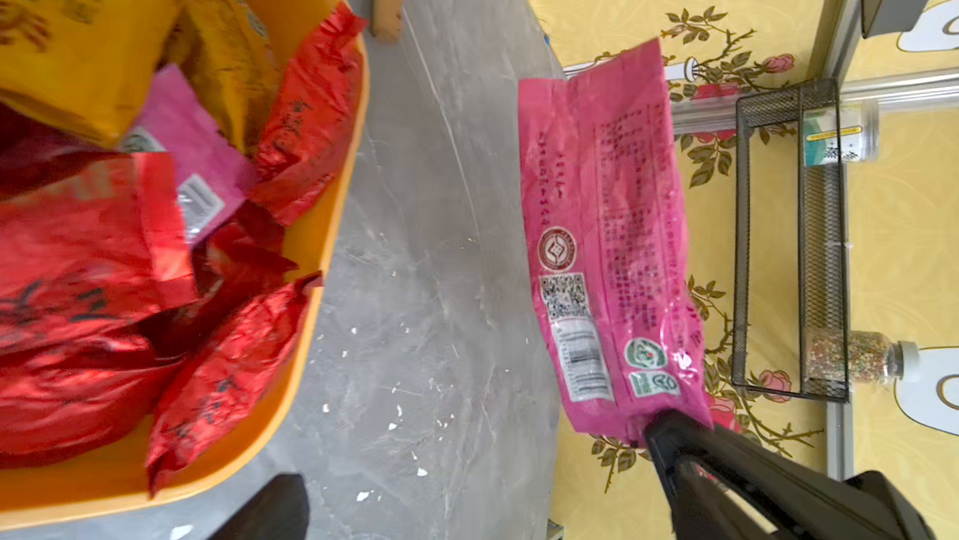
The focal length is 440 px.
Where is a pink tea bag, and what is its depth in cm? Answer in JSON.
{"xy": [599, 172], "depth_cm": 15.0}
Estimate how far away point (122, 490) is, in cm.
16.1
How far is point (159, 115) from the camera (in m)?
0.163
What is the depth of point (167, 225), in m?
0.154
